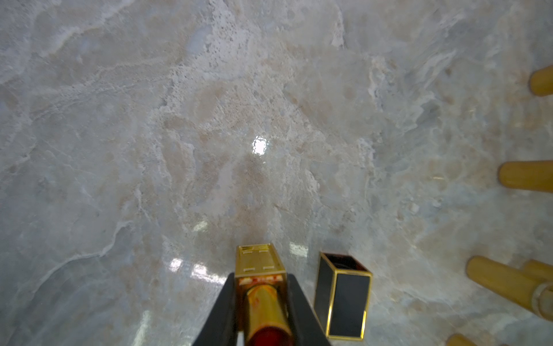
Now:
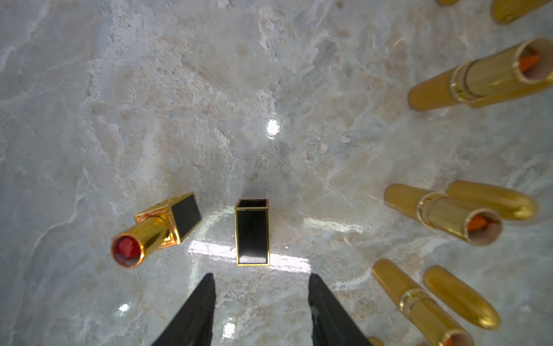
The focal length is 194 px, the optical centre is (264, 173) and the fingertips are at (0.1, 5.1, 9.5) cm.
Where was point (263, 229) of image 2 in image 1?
[363, 298]
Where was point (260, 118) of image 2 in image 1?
[356, 167]
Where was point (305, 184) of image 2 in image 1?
[391, 244]
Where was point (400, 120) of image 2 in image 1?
[488, 193]
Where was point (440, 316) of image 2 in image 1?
out of view
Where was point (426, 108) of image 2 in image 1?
[515, 186]
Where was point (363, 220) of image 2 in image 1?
[443, 289]
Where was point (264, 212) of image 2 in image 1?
[368, 279]
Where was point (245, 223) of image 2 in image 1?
[344, 288]
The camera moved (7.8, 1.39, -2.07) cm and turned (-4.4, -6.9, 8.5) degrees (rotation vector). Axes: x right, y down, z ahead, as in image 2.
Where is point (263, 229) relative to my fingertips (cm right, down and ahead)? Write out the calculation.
Match in image 1: (363, 298)
Lens distortion: small
Without the rotation = (363, 298) rotated by (4.4, 6.9, -8.5) degrees = (407, 269)
Disparity in x = 407 - 263 = 144 px
Pixels from centre = 407 - 264 = 143 px
Depth = (focal length · move right - pixels from centre · move ahead) / disparity = (194 · 7.8 - 143 · (-2.07)) / 144 = (1513.2 - (-296.01)) / 144 = 1809.21 / 144 = 12.6 cm
Right of the camera ≈ -0.1 cm
Down from the camera ≈ 3.4 cm
From the fingertips = (right, down, depth) - fingertips = (-0.1, 3.4, 12.6) - (0.1, 5.1, 9.5) = (-0.2, -1.7, 3.1) cm
Would the fingertips close on that exact spot? no
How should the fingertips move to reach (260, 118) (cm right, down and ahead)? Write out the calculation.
Match in image 1: (356, 167)
Lens distortion: small
Without the rotation = (356, 167) rotated by (4.4, 6.9, -8.5) degrees = (384, 135)
Disparity in x = 384 - 260 = 124 px
Pixels from centre = 384 - 264 = 120 px
Depth = (focal length · move right - pixels from centre · move ahead) / disparity = (194 · 7.8 - 120 · (-2.07)) / 124 = (1513.2 - (-248.4)) / 124 = 1761.6 / 124 = 14.2 cm
Right of the camera ≈ -0.3 cm
Down from the camera ≈ -3.7 cm
From the fingertips = (right, down, depth) - fingertips = (-0.3, -3.7, 14.2) - (0.1, 5.1, 9.5) = (-0.4, -8.8, 4.7) cm
Would the fingertips close on that exact spot? no
